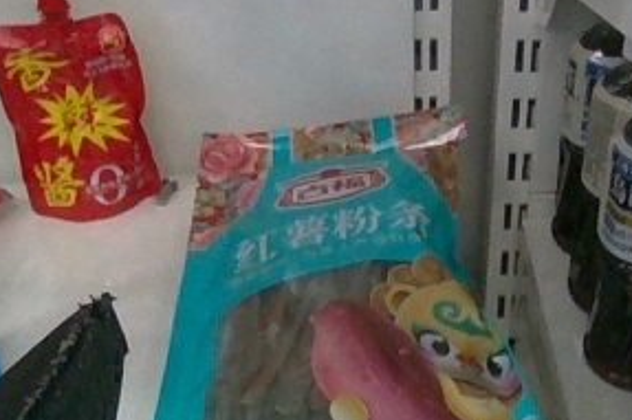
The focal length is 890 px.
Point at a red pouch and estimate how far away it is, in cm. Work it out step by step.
Location: (69, 84)
Edges: (8, 120), (141, 78)
Size in pixels = √((141 − 8)² + (120 − 78)²) = 139 px
True size ≈ 9.4 cm
Distance = focal length × true size / size in pixels = 890 × 9.4 / 139 = 60.2 cm
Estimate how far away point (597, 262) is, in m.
0.556
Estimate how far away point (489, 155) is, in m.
0.736
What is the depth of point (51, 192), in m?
0.636
